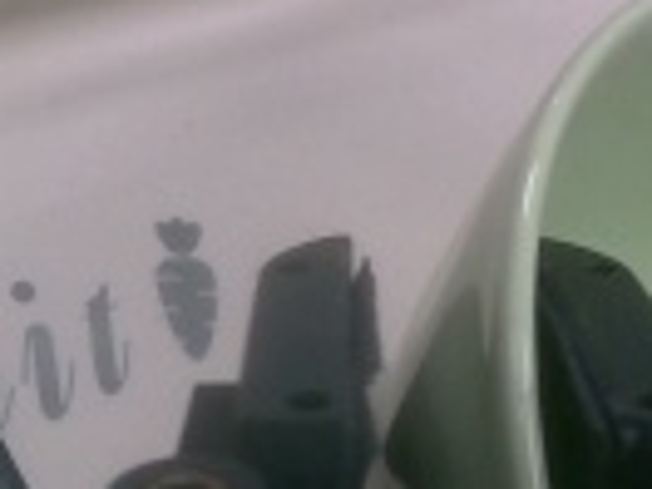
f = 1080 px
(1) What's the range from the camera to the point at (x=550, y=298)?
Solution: 90 mm
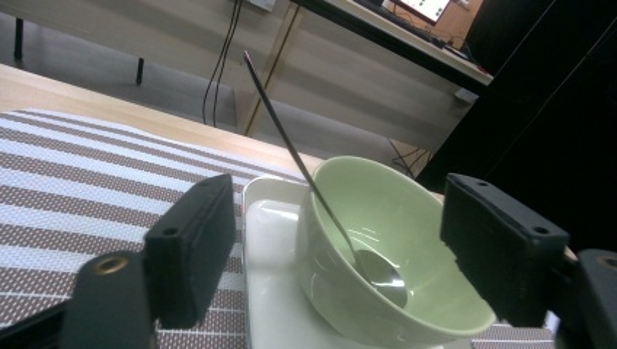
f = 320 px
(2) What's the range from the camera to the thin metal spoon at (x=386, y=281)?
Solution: 216 mm
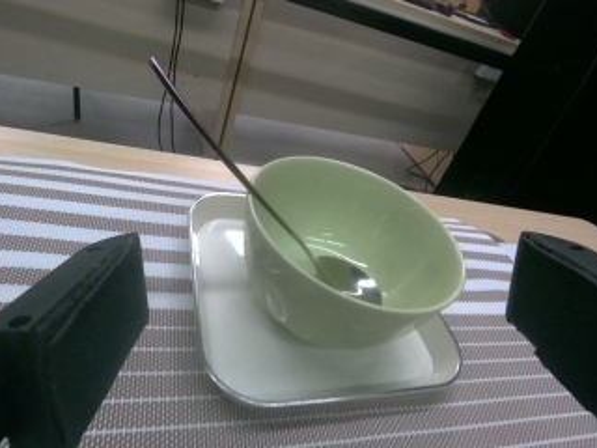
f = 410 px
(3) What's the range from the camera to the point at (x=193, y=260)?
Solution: 228 mm
